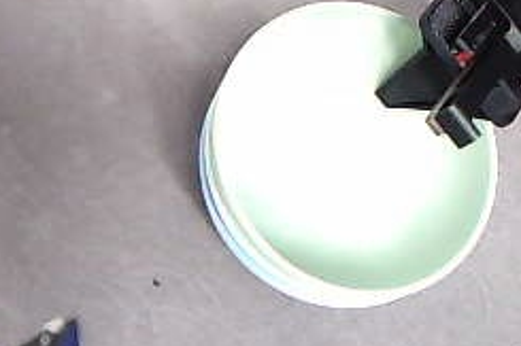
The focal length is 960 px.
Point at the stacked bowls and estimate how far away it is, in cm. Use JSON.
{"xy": [343, 166], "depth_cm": 46.0}
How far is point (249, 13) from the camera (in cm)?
54.6
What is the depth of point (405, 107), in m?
0.465
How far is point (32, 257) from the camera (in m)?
0.481
